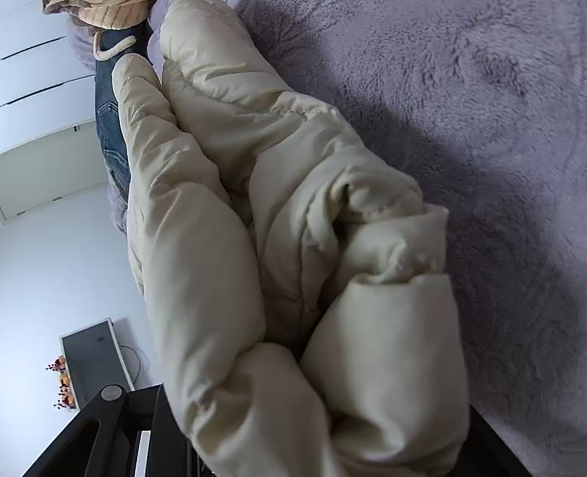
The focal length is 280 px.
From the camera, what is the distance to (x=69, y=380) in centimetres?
110.0

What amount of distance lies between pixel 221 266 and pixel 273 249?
13 millimetres

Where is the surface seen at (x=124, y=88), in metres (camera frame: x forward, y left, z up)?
(0.098, 0.077, 0.071)

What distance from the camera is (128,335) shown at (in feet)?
4.935

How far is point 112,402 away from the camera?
5.8 cm

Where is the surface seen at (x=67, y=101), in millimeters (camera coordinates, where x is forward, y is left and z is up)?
(1268, 1537, 981)

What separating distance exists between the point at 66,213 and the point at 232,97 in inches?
112.10

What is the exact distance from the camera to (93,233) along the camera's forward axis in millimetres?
1944

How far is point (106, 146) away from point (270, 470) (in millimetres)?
512

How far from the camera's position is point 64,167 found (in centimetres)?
186.0

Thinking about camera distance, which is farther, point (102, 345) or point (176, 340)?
point (102, 345)

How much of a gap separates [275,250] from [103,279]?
85.65 inches

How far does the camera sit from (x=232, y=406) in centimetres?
4.6

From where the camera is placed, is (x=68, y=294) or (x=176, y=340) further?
(x=68, y=294)

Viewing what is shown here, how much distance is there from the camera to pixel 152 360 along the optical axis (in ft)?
4.755

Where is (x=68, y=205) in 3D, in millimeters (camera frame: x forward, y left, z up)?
(2050, 2185, 356)

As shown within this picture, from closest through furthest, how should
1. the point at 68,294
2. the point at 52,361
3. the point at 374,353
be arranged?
1. the point at 374,353
2. the point at 52,361
3. the point at 68,294

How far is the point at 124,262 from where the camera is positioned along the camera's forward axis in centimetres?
185.8

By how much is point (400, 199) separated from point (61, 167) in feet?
9.409

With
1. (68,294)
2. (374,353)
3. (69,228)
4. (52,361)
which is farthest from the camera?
(69,228)

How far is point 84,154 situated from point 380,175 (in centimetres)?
278.8

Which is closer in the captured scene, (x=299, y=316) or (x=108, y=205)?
(x=299, y=316)

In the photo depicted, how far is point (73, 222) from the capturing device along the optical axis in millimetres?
1946
